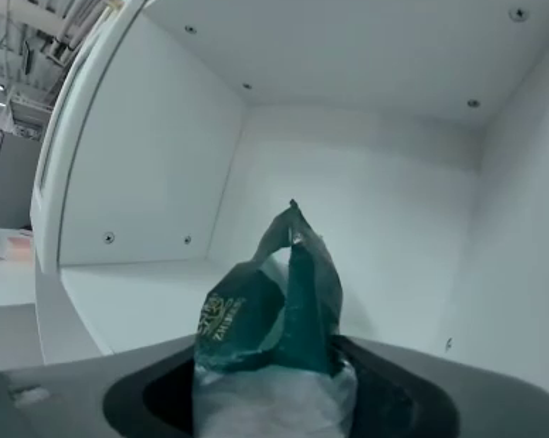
Is the point at (388, 212) nearer than 0.43m to the camera or not?
=> Yep
From this vantage point, how far off is the point at (350, 34) (meters)?
=> 0.175
What's nearer the camera in this picture, the point at (422, 216) or the point at (195, 249)?
=> point at (422, 216)
Find the depth of the point at (280, 62). In meters, please.
=> 0.253
